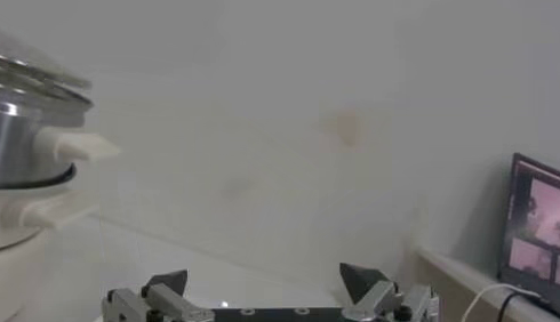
1. need distance the cream side handle at pixel (x=76, y=145) to point (x=535, y=289)
(in cm)
Around 79.7 centimetres
2. I'm trying to figure out if point (x=498, y=190) or the cream side handle at pixel (x=76, y=145) is closer to the camera. Which?
The cream side handle at pixel (x=76, y=145)
3. how far away is point (x=535, y=289) from the camera in this shot
(in cm)
Around 70.9 centimetres
4. which of point (x=319, y=55) and point (x=85, y=152) does the camera see from farther away
Point (x=319, y=55)
5. Is point (x=340, y=123) in excess of 50 centimetres from the lens?
Yes
6. Is distance camera to point (x=424, y=120) smaller than 200 centimetres?
Yes
7. Estimate, in the real 3D scene, the distance from point (x=498, y=190) to point (x=340, y=123). (in cm)
Around 38.2 centimetres
8. Estimate how far from the lens point (x=214, y=27) is. (in cm)
Around 66.4 centimetres
